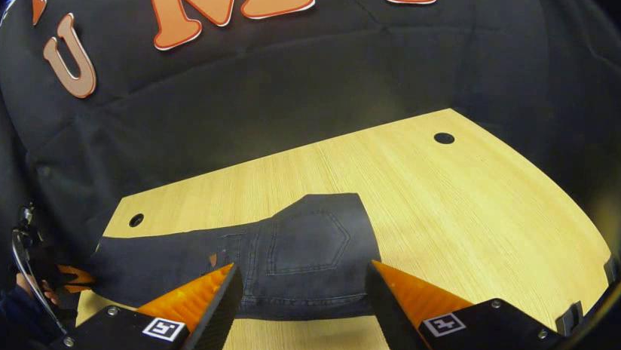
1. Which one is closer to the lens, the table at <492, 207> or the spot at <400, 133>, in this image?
The table at <492, 207>.
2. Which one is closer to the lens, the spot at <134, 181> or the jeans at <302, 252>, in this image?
The jeans at <302, 252>.
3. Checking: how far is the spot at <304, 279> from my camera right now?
31.3 cm.
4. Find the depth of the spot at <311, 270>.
32.0 cm.
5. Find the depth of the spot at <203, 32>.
40.2 cm.
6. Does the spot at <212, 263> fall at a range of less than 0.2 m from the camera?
No.
